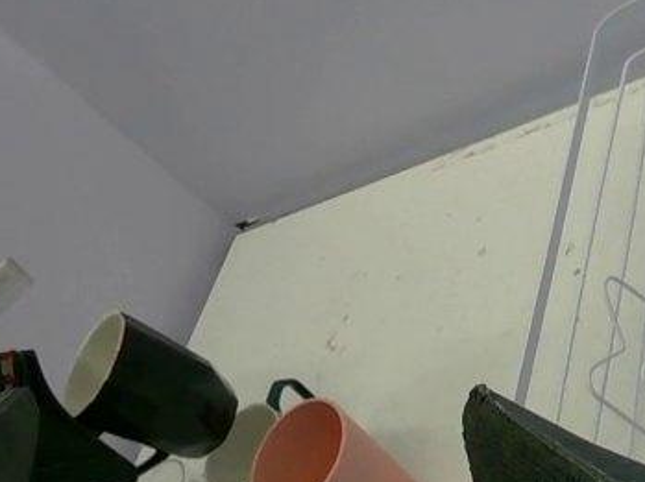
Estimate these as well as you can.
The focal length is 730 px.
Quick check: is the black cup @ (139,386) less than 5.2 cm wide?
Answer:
No
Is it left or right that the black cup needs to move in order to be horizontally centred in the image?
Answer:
right
